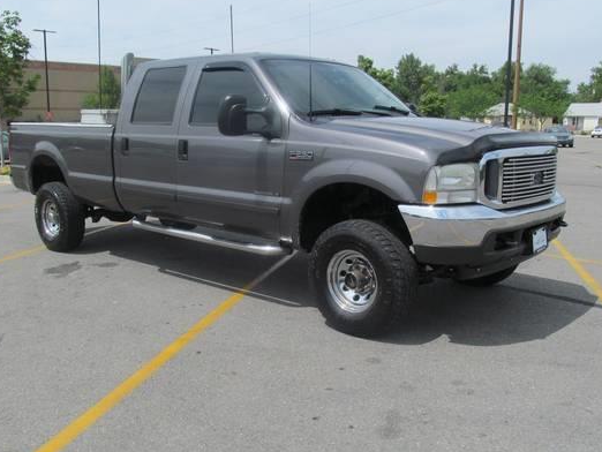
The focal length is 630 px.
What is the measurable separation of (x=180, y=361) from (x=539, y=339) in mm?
2590

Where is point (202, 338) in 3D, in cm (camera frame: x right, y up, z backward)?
(-73, -84, -467)

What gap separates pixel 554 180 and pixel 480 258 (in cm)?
143

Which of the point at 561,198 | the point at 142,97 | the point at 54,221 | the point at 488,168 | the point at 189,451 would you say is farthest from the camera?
the point at 54,221

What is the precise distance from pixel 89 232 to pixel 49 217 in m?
1.24

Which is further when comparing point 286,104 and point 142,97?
point 142,97

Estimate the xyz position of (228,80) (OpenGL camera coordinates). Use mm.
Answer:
(-631, 1277, -5549)

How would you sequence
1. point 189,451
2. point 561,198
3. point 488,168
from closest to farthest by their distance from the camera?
point 189,451
point 488,168
point 561,198

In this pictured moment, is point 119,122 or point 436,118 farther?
point 119,122

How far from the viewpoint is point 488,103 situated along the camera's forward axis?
7866 cm

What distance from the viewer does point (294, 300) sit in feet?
18.5

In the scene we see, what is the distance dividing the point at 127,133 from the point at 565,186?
39.7 ft

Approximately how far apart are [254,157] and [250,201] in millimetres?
361

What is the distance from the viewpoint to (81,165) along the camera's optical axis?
694cm

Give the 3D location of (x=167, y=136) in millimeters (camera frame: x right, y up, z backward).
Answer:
(-1241, 832, -5888)

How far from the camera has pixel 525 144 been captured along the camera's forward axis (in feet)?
15.2

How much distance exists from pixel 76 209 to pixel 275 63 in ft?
10.6

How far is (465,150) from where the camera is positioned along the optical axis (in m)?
4.20

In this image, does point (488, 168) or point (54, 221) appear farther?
point (54, 221)

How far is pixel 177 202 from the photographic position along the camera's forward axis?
5870mm

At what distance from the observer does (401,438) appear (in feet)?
10.5

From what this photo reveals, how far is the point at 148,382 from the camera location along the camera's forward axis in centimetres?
392

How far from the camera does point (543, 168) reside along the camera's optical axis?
4894 millimetres
